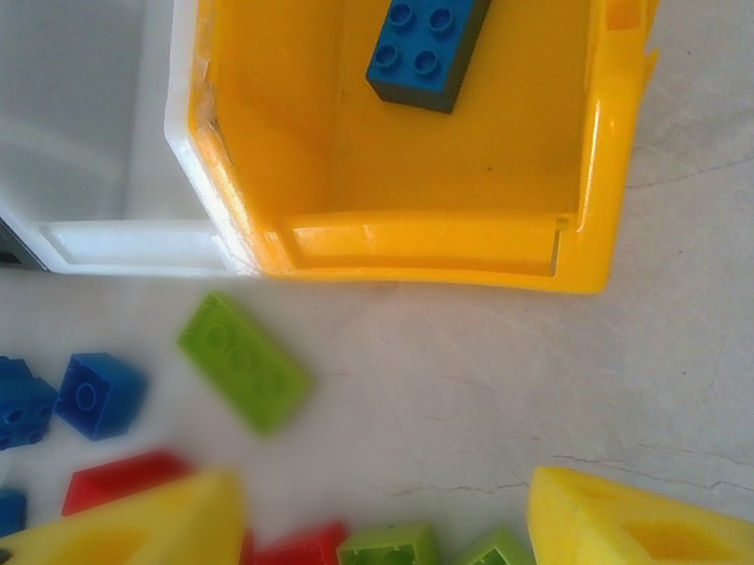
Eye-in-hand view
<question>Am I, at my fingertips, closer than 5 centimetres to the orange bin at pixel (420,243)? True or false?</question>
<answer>false</answer>
